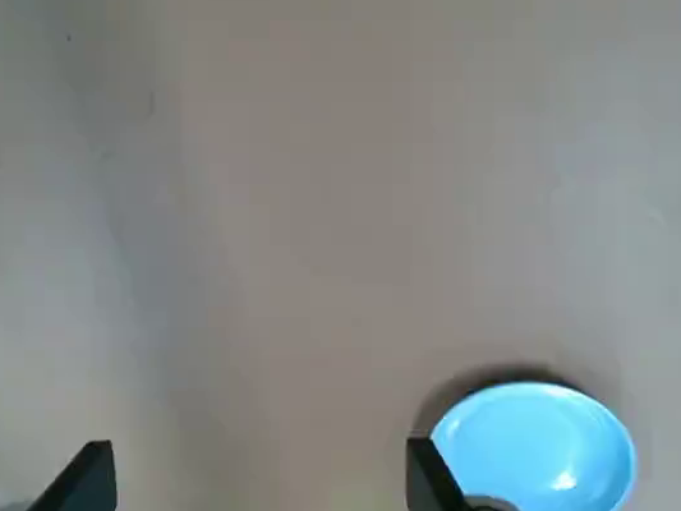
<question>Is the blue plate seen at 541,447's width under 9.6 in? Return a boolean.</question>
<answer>True</answer>
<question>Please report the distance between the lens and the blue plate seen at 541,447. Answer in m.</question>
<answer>0.506</answer>
